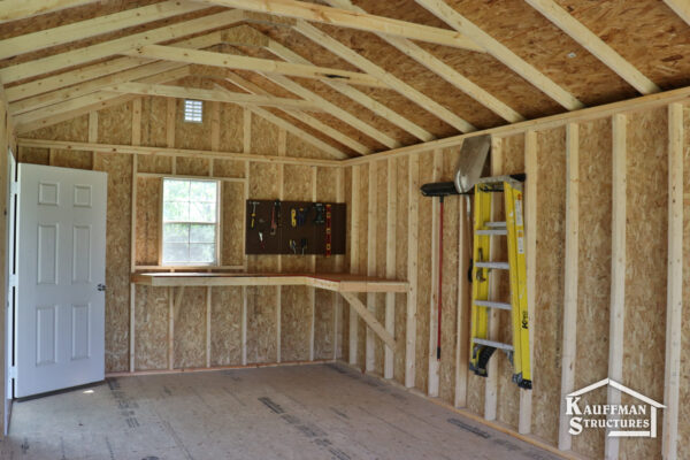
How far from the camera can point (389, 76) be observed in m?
5.52

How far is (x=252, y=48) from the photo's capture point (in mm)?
6441

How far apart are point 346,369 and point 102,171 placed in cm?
393

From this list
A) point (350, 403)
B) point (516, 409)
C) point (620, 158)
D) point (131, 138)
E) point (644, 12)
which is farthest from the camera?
point (131, 138)

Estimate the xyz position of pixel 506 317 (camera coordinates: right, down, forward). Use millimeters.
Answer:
(1455, 792, 5352)

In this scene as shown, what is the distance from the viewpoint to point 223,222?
772 centimetres

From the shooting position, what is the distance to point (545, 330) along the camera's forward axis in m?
4.95

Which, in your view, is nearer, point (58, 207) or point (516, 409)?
point (516, 409)

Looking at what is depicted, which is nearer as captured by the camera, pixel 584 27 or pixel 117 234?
pixel 584 27

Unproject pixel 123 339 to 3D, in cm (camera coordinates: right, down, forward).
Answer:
(-272, 135, 729)

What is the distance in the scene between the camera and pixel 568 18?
3811 millimetres

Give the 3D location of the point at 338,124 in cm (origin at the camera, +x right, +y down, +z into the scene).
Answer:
(-8, -132, 747)

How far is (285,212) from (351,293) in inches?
65.2

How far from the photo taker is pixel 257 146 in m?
7.98

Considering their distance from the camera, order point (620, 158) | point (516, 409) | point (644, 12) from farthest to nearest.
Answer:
point (516, 409), point (620, 158), point (644, 12)

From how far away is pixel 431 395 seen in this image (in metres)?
6.32

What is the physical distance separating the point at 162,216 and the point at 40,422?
9.25ft

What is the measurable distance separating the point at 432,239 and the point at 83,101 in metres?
4.09

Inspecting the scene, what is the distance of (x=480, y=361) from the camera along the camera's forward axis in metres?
5.30

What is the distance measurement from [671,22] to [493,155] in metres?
2.08

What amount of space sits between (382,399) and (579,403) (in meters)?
2.29

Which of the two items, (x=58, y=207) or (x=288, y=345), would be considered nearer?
(x=58, y=207)

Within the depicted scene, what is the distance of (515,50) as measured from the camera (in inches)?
174
